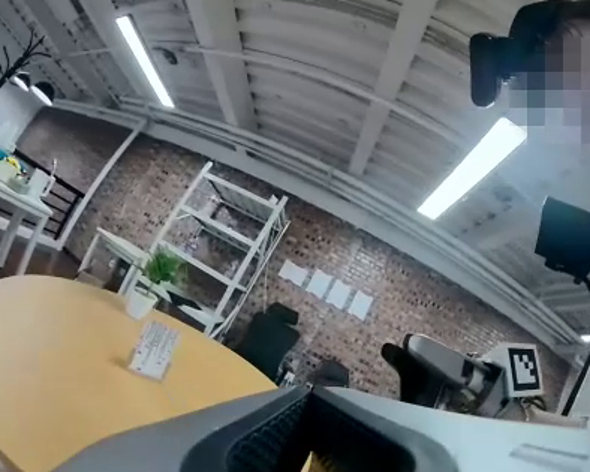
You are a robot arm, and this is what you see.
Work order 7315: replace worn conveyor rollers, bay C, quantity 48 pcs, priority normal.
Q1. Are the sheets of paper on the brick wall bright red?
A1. No, the sheets on the brick wall are white.

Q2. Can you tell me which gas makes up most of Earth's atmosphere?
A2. Nitrogen makes up most of Earth's atmosphere, at about 78 percent.

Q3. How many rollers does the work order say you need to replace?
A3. The work order calls for replacing 48 rollers.

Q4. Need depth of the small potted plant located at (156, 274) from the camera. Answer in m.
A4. roughly 0.78 m

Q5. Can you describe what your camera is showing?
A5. It's a tilted view of a room with a brick wall, a pale wooden table, a white shelving unit, dark chairs and long ceiling lights.

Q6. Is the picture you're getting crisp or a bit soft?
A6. A bit soft, with little fine detail.

